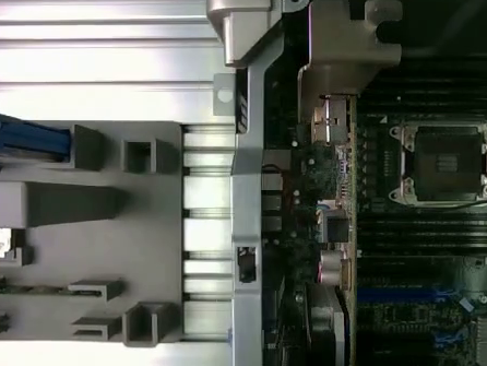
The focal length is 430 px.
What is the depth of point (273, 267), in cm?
35.1
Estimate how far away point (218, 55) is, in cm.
39.6
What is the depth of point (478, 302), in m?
0.387
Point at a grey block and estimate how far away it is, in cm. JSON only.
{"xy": [14, 203], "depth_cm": 26.1}
